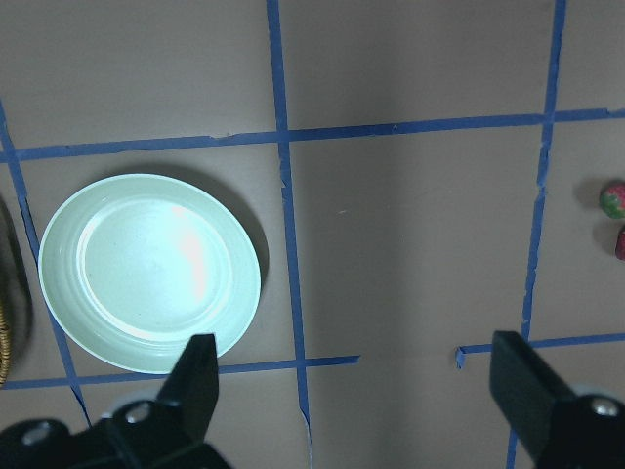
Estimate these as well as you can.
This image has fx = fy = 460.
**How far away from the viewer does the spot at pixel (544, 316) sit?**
~475 millimetres

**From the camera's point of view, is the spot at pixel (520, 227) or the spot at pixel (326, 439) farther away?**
the spot at pixel (326, 439)

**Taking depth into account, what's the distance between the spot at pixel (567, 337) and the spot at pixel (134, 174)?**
~460 millimetres

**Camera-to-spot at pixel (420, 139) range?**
~408 millimetres

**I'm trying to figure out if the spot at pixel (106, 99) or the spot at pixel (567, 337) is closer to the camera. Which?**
the spot at pixel (106, 99)

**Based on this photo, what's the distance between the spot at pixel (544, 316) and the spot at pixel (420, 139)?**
~233 millimetres

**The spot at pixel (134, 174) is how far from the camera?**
~381 millimetres

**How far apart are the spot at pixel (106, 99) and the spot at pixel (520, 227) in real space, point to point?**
~393 millimetres

